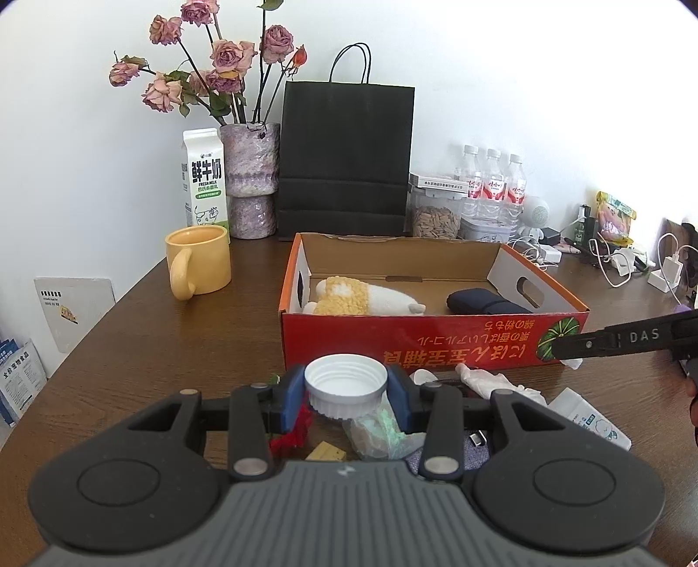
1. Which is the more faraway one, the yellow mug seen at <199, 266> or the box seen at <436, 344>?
The yellow mug.
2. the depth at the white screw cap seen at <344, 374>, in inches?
5.2 in.
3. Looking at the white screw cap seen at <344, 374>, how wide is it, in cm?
3.2 cm.
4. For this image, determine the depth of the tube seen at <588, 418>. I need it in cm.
18.8 cm.
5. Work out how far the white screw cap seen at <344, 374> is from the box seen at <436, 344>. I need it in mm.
173 mm.
